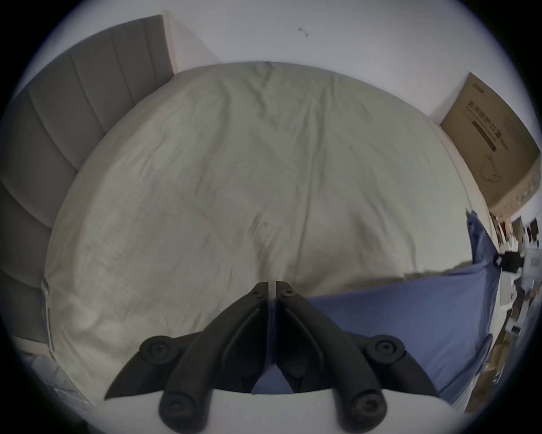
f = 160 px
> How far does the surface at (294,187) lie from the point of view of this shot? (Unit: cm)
18.1 cm
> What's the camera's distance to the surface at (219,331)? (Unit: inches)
2.2 in
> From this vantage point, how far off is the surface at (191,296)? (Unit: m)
0.126 m
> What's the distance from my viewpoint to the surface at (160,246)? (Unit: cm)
14.3 cm
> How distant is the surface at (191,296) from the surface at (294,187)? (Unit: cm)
15.7 cm
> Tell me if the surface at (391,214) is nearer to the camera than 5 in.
No
